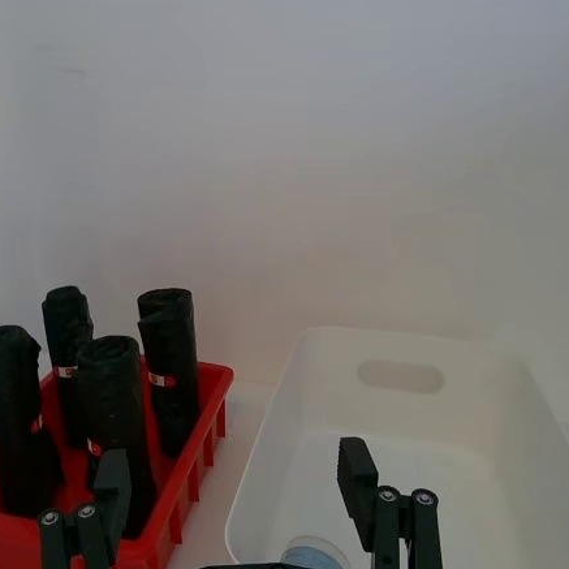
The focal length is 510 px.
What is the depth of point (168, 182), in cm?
55.4
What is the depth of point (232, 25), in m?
0.478
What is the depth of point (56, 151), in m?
0.574
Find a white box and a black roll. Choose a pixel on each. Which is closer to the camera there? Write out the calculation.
White box: pixel (453, 417), depth ≈ 47.6 cm
Black roll: pixel (167, 319), depth ≈ 42.0 cm
Comparison: 42.0 < 47.6
Closer: black roll
